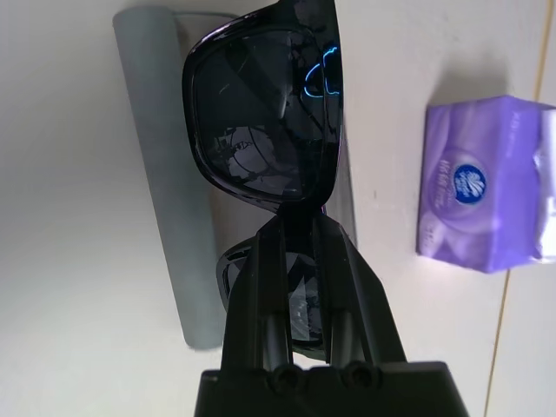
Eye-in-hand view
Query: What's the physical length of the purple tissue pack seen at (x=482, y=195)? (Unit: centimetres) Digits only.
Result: 11.2
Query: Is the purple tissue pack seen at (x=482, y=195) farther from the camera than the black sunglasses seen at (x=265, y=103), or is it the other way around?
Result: purple tissue pack
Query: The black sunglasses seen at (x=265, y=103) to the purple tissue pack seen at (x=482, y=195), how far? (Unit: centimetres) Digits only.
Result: 17.9
